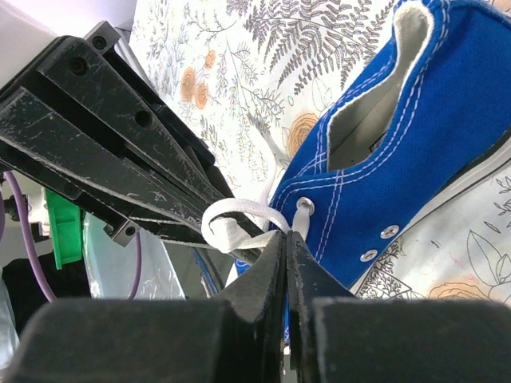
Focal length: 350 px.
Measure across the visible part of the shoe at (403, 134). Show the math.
Physical size ≈ 6.5 cm
Edges: (348, 89), (468, 187)
Size in pixels = √((468 − 348)² + (187 − 89)²) = 155 px
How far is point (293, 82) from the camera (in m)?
0.256
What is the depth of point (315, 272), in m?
0.096
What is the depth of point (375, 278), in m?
0.202
